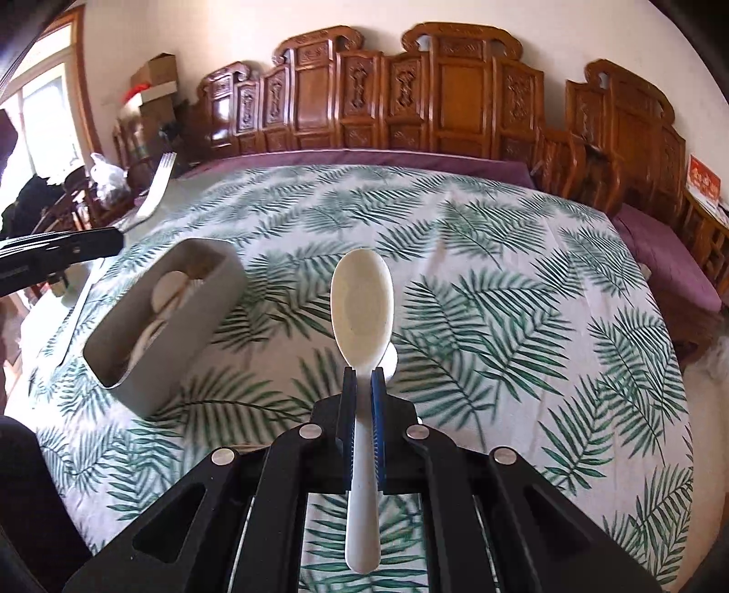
### Now determine: pixel (x=443, y=149) or pixel (x=189, y=126), which is farther from the camera?
pixel (x=189, y=126)

### Where along the depth axis is pixel (x=346, y=272), counting from the camera?
around 13.9 centimetres

### Give the 3D distance separating pixel (x=317, y=387) and pixel (x=238, y=406).
around 6.8 centimetres

### Tell me the distance from the camera to pixel (x=238, y=406).
around 20.1 centimetres

### How far back from the lens is pixel (x=532, y=448)?
around 15.7 centimetres

